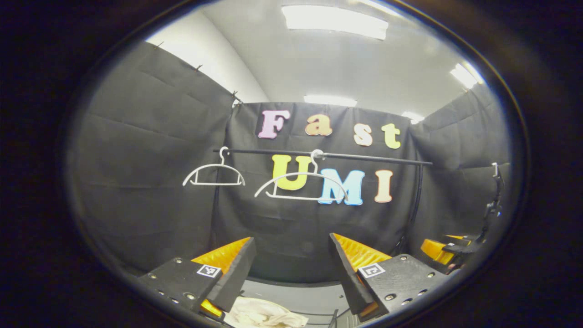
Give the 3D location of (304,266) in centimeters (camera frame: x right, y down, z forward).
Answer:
(11.2, 96.6, 95.4)

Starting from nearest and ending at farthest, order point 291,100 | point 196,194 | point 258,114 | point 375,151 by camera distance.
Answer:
point 196,194
point 375,151
point 258,114
point 291,100

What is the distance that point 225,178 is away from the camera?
4.005 feet

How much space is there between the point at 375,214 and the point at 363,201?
0.184 meters

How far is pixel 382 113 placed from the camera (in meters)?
1.245

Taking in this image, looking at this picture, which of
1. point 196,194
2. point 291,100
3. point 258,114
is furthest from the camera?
point 291,100

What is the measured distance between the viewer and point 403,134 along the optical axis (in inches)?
45.29

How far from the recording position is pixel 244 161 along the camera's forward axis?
1.241 metres

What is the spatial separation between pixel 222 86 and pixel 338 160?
1.485 m

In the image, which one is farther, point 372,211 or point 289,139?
point 289,139

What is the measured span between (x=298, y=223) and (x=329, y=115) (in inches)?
45.21

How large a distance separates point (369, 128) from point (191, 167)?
163.5 centimetres

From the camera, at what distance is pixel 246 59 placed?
178.8cm

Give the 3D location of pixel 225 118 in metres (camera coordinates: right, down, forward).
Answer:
(-0.699, -0.571, 1.337)

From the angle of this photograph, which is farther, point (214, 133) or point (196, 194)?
point (214, 133)

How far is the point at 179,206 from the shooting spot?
0.799 meters

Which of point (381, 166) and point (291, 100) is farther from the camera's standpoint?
point (291, 100)

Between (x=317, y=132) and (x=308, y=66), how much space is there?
1.755m

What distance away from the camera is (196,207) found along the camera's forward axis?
37.26 inches

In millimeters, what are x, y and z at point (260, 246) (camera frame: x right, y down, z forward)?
(-260, 766, 1026)

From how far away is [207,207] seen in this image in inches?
41.89

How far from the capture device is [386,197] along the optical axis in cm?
102.1

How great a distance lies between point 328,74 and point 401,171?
2.219 m
